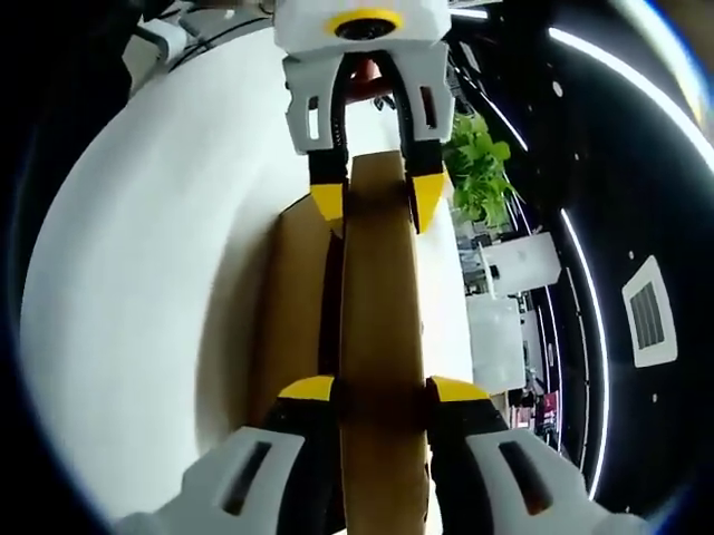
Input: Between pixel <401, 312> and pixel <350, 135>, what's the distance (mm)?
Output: Approx. 465 mm
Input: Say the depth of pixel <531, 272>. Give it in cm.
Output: Approx. 463 cm
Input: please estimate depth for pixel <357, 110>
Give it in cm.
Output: Approx. 52 cm
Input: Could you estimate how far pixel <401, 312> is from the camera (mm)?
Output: Approx. 112 mm
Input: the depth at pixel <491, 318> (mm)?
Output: Approx. 1024 mm
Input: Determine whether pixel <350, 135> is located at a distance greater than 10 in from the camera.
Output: Yep
